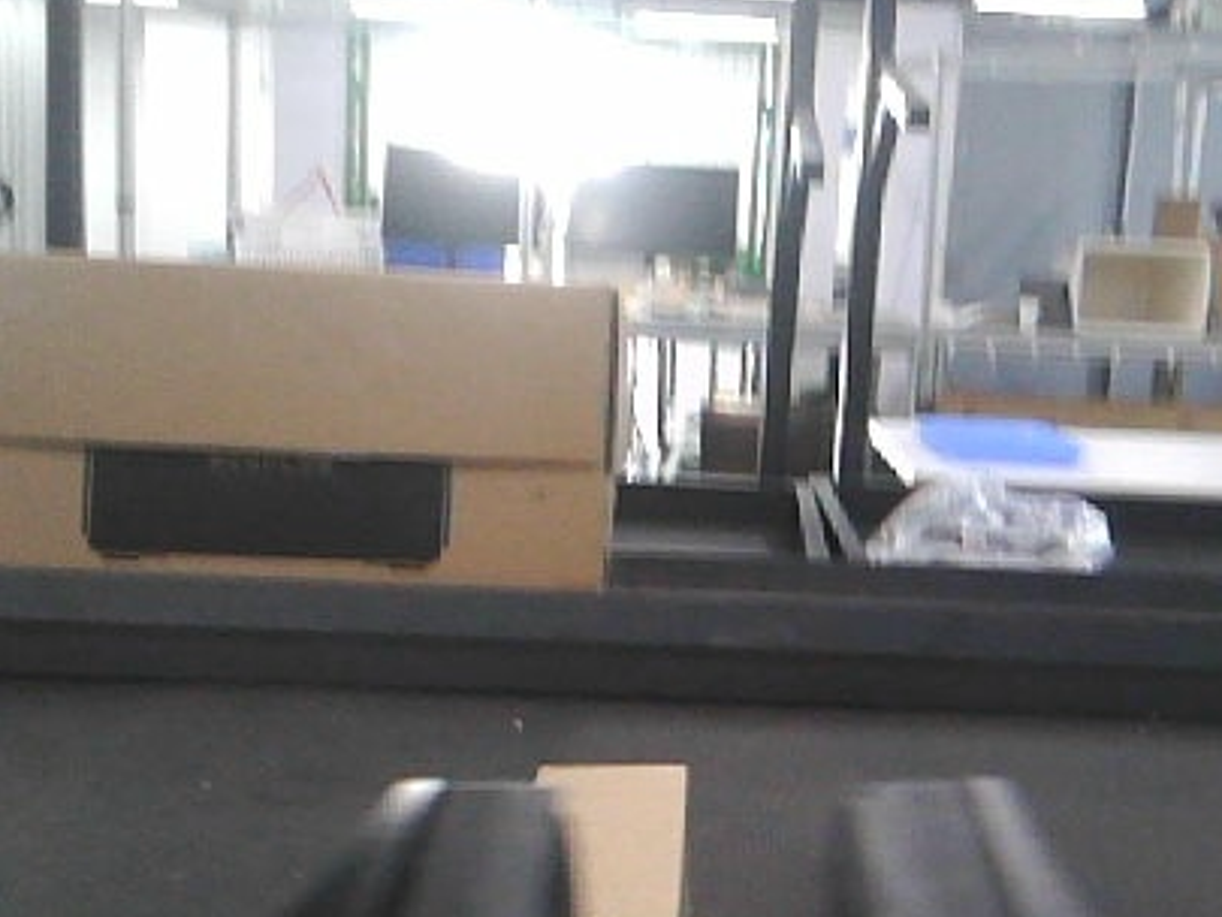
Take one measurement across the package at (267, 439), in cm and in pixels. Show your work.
Physical size ≈ 21.4 cm
Endpoints: (261, 573), (275, 269)
Size in the image = sqrt((275 - 261)^2 + (573 - 269)^2) = 304 px
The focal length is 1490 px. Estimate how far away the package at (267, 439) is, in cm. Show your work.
Distance from the camera = focal length * physical size / size in the image = 1490 * 21.4 / 304 = 104.9 cm
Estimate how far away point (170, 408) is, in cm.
103.1
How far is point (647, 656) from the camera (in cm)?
104.6
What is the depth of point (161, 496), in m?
1.05
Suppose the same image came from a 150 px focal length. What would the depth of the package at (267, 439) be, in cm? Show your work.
Distance from the camera = focal length * physical size / size in the image = 150 * 21.4 / 304 = 10.6 cm
